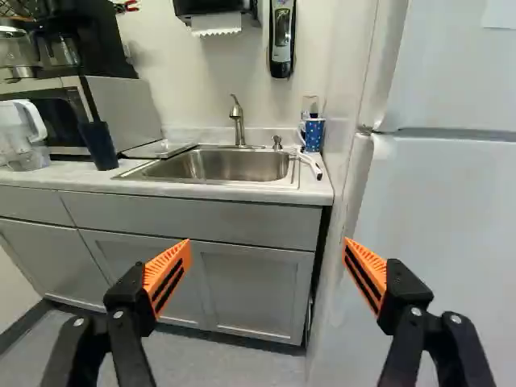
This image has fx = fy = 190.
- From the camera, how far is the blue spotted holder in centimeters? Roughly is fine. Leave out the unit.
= 85
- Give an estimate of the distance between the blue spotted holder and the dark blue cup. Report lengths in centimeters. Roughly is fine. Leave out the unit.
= 83
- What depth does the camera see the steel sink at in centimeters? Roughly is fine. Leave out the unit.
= 98
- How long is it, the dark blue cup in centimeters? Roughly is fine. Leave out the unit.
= 16
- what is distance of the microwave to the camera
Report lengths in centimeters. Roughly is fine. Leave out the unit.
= 85
